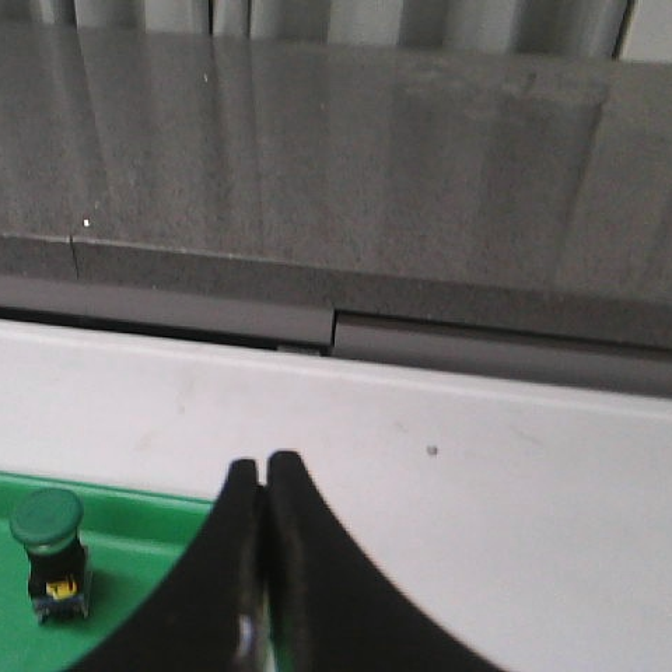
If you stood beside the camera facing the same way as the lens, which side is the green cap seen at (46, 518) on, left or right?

left

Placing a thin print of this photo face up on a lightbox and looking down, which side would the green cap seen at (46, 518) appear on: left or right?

left

